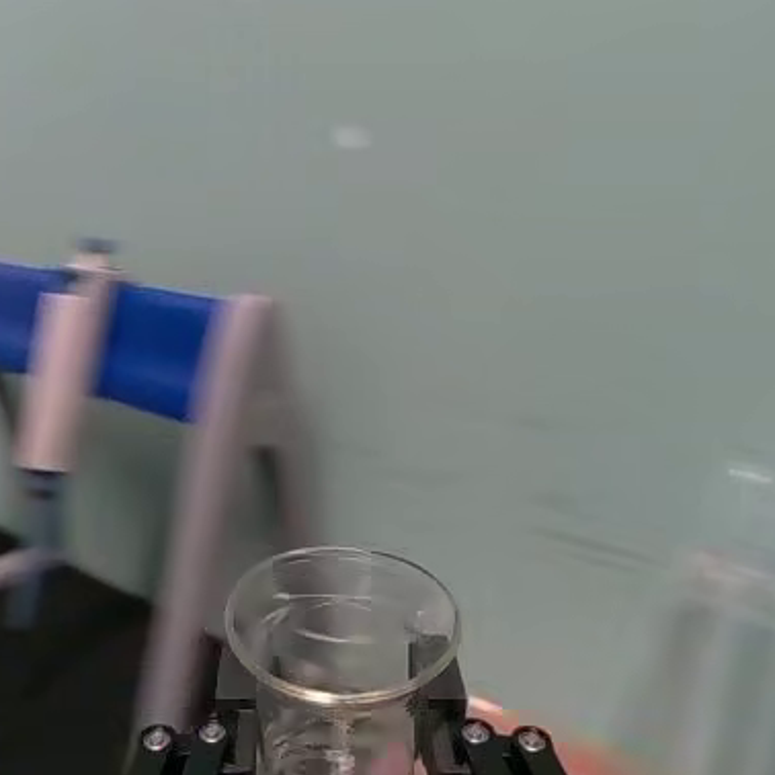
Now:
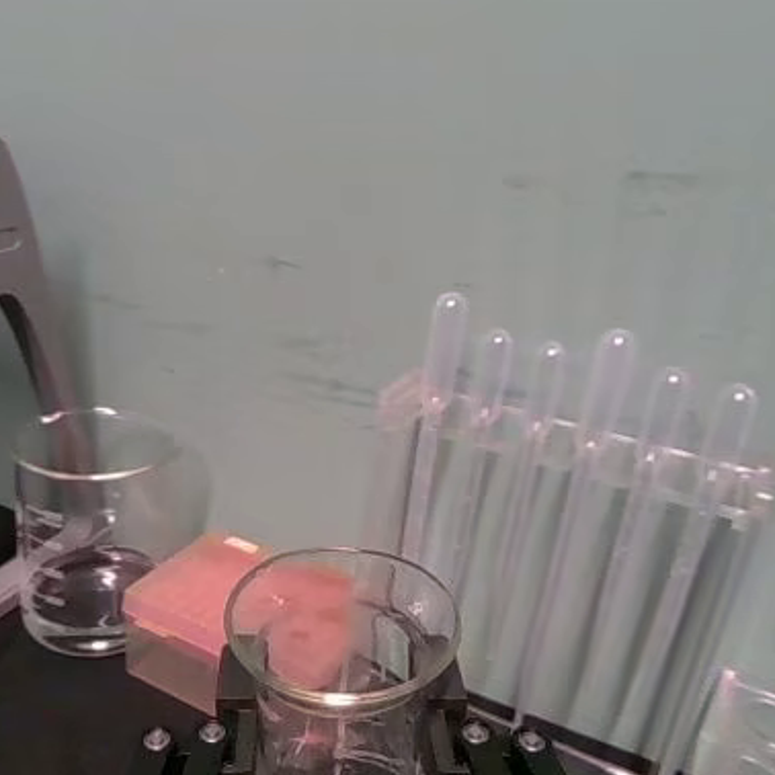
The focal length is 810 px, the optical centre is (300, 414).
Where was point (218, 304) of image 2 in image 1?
[471, 458]
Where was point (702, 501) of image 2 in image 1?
out of view
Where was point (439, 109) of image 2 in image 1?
[733, 273]
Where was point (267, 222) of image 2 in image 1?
[530, 380]
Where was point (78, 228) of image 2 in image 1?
[327, 378]
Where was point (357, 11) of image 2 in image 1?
[641, 178]
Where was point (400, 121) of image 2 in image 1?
[687, 285]
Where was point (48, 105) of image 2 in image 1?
[305, 264]
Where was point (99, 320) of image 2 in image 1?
[341, 467]
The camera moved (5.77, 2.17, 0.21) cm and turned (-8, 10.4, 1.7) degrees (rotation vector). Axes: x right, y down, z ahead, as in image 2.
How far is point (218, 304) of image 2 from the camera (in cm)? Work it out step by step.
Match in image 1: (471, 458)
Lens distortion: small
Corrected for the turn = (471, 458) rotated by (8, -10.4, -1.7) degrees = (321, 342)
Disparity in x = 321 - 218 = 103 px
Pixels from centre = 321 - 300 = 21 px
Depth = (focal length × move right - pixels from centre × move ahead) / disparity = (810 × 5.77 - 21 × 0.21) / 103 = (4673.7 - 4.41) / 103 = 4669.29 / 103 = 45.3 cm
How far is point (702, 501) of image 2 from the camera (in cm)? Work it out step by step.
Match in image 1: out of view, so can't triangulate
Depth by eye ≈ 32.0 cm
